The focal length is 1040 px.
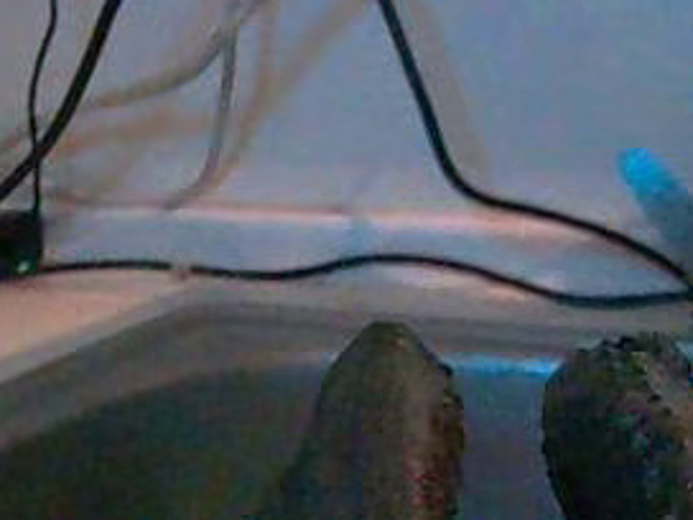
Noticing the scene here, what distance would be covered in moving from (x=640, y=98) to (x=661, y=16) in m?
0.037

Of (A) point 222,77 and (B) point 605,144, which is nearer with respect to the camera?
(B) point 605,144

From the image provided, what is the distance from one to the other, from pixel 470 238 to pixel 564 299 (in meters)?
0.059

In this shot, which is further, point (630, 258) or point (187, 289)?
point (187, 289)

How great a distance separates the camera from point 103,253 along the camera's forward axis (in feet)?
1.966

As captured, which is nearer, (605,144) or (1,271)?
(605,144)

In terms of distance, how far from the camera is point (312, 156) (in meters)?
0.545

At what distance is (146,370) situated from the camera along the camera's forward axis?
432mm

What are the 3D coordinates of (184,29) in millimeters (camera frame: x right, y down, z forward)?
(-84, -121, 551)

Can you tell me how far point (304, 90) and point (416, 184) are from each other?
76 millimetres

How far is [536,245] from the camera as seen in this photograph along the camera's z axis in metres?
0.493

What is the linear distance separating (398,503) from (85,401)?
13.85 inches

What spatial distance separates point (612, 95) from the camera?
466mm

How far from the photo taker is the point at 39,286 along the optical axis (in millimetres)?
565

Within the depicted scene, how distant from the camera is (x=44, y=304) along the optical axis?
530 millimetres

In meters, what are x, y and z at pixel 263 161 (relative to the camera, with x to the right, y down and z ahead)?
(-0.044, -0.053, 0.558)

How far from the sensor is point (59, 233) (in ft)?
2.006

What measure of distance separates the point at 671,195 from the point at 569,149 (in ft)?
0.311

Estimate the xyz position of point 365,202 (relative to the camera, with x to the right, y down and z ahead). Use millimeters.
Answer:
(11, -30, 540)

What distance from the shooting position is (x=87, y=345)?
0.459 meters

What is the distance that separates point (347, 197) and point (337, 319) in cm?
9.4
